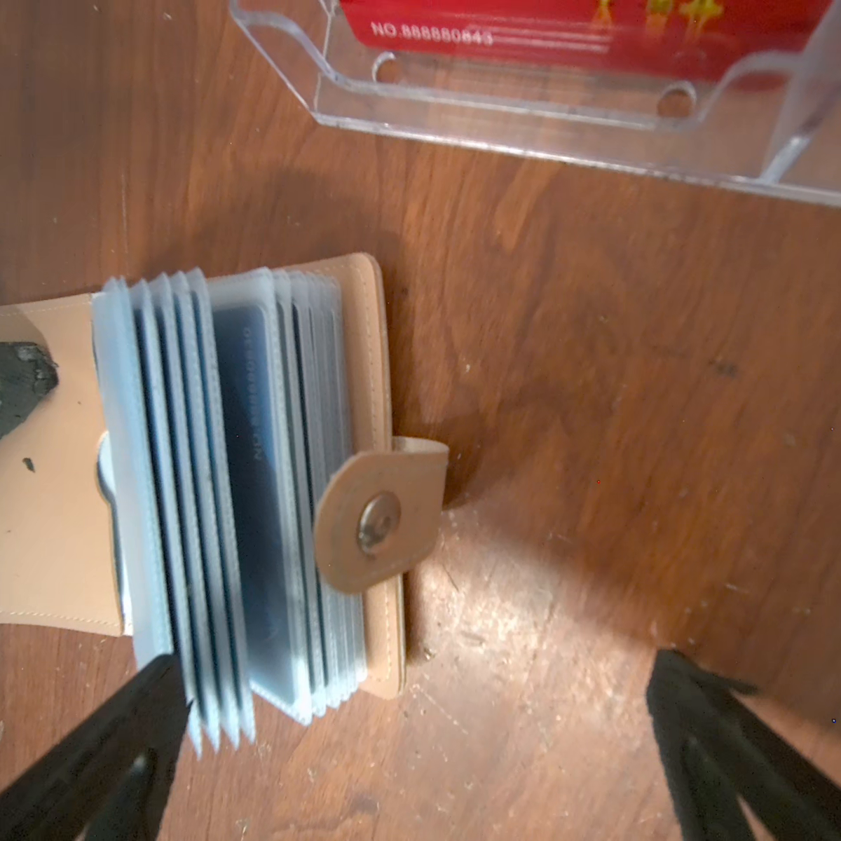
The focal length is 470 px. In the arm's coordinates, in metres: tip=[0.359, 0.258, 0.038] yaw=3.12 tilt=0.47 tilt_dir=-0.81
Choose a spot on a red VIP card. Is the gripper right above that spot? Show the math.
Red VIP card: pixel (684, 39)
Where the gripper would land: (458, 614)
Error right in the picture ≈ 0.041 m
Error up in the picture ≈ 0.111 m
Picture right, in the arm's axes = (cos(yaw), sin(yaw)) = (cos(3.12), sin(3.12)) = (-1.000, 0.022)
Picture up, in the arm's axes = (-sin(yaw), cos(yaw)) = (-0.022, -1.000)
Move = error right × picture right + error up × picture up = 0.041 × (-1.000, 0.022) + 0.111 × (-0.022, -1.000) = (-0.043, -0.110) m
Goal = tip + move = (0.359, 0.258) + (-0.043, -0.110) = (0.316, 0.148) m
Distance to move = √((-0.043)² + (-0.110)²) = 0.118 m
Lined up (within 0.02 m)? 0.118 ≥ 0.02, so no
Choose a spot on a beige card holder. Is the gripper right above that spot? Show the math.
Beige card holder: pixel (48, 565)
Where the gripper would land: (458, 614)
Error right in the picture ≈ -0.155 m
Error up in the picture ≈ -0.013 m, ignoring height (the point only appears above the landing spot because of the viewpoint)
Picture right, in the arm's axes = (cos(yaw), sin(yaw)) = (cos(3.12), sin(3.12)) = (-1.000, 0.022)
Picture up, in the arm's axes = (-sin(yaw), cos(yaw)) = (-0.022, -1.000)
Move = error right × picture right + error up × picture up = -0.155 × (-1.000, 0.022) + (-0.013) × (-0.022, -1.000) = (0.155, 0.010) m
Goal = tip + move = (0.359, 0.258) + (0.155, 0.010) = (0.514, 0.268) m
Distance to move = √(0.155² + 0.010²) = 0.155 m
Lined up (within 0.02 m)? 0.155 ≥ 0.02, so no
